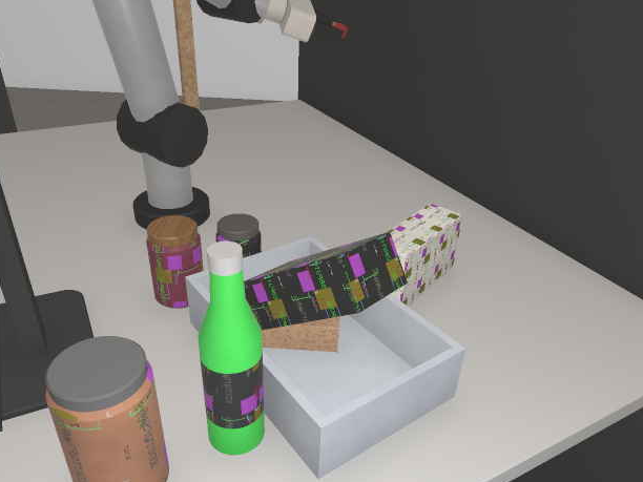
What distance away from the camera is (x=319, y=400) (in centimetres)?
62.6

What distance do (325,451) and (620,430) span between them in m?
0.65

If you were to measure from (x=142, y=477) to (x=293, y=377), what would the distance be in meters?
0.22

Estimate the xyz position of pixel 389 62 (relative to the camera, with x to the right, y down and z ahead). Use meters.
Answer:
(0.155, -0.406, 1.263)

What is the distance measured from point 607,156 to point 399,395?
1.751 ft

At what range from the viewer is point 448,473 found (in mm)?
550

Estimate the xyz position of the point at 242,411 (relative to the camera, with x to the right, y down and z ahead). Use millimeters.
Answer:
(-78, 167, 530)

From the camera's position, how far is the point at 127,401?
44.1 cm

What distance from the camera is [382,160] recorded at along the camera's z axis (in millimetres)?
1288

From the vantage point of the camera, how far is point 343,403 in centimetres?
62.3

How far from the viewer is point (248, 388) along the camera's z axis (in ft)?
1.71

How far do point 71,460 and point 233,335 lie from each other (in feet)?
0.56

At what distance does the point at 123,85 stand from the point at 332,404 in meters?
0.58

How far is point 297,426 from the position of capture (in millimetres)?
544

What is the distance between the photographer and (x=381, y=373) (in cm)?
66.8

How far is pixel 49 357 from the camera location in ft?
2.17

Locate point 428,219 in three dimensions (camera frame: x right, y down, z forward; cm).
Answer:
(16.0, -3.1, 82.0)
